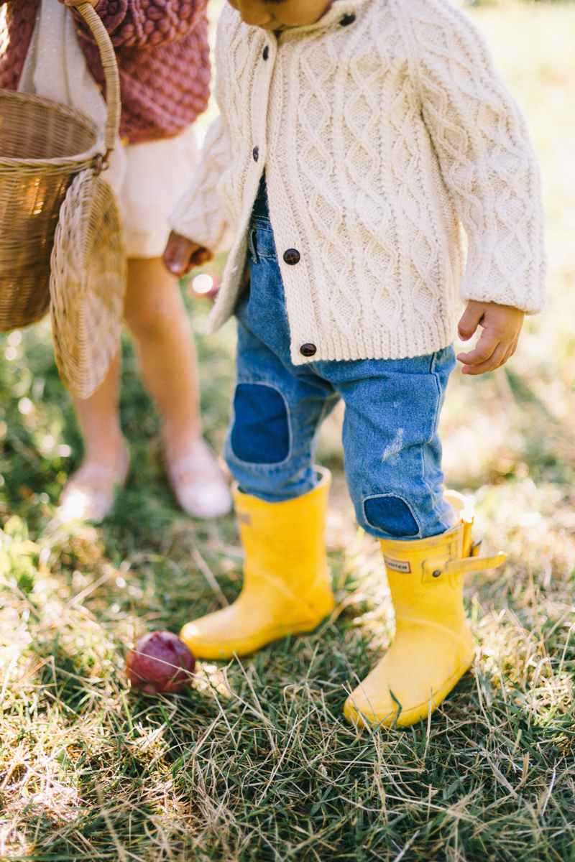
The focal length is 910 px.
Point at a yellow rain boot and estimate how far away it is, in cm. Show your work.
Pixel: (423, 626)
Endpoints: (390, 725), (465, 498)
Apparent span = sqrt((465 - 390)^2 + (725 - 498)^2) = 239 px
Real span: about 22.3 cm
Depth = focal length * real span / apparent span = 910 * 22.3 / 239 = 84.9 cm
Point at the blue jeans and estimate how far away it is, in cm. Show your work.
Pixel: (313, 394)
Endpoints: (238, 303), (440, 531)
Apparent span = sqrt((440 - 238)^2 + (531 - 303)^2) = 305 px
Real span: about 27.2 cm
Depth = focal length * real span / apparent span = 910 * 27.2 / 305 = 81.2 cm
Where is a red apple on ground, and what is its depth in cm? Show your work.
Pixel: (160, 664)
Endpoints: (126, 663), (195, 664)
Apparent span = sqrt((195 - 126)^2 + (664 - 663)^2) = 69 px
Real span: about 6.6 cm
Depth = focal length * real span / apparent span = 910 * 6.6 / 69 = 87.0 cm
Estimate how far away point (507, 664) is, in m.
0.898
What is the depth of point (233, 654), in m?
0.925
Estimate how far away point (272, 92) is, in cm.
76.5
